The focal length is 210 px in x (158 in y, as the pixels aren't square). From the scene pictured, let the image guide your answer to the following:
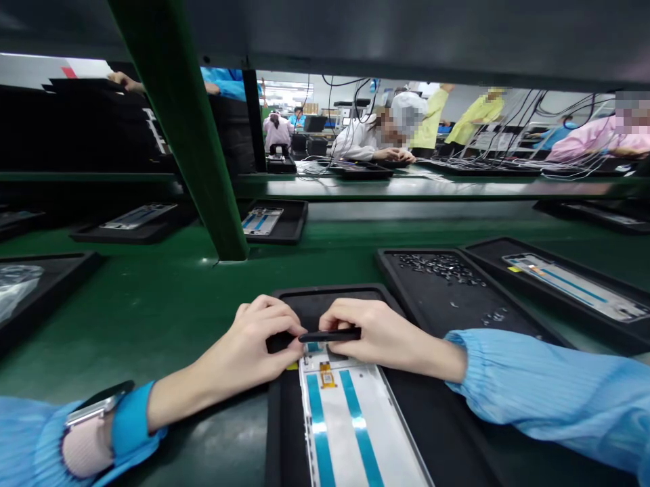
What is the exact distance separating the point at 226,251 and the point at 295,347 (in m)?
0.217

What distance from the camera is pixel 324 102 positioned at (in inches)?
193.66

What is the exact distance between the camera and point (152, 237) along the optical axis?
1.335 ft

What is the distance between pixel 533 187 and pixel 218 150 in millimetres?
1586

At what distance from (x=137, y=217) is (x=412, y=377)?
642 mm

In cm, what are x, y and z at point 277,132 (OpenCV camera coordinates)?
(-78.0, -240.8, 339.4)

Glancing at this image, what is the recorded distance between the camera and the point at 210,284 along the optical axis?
0.309 m

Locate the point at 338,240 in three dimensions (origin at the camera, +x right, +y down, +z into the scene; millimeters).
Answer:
(27, -9, 448)

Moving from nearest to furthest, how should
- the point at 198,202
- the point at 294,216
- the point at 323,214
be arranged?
the point at 198,202
the point at 294,216
the point at 323,214

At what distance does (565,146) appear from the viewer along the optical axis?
1.630m

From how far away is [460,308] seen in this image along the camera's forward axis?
0.290 meters

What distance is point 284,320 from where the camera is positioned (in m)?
0.203

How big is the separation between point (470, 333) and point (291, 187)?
3.020 ft

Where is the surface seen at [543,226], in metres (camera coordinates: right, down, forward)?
(0.564, -0.061, 0.582)

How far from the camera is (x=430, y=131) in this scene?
2.986 metres

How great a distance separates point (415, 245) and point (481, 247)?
129mm

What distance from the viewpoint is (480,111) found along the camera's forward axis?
134.65 inches

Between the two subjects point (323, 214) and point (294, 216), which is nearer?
point (294, 216)

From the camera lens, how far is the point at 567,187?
4.146 feet

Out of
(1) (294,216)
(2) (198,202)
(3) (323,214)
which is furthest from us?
(3) (323,214)

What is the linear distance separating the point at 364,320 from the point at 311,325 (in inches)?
3.57
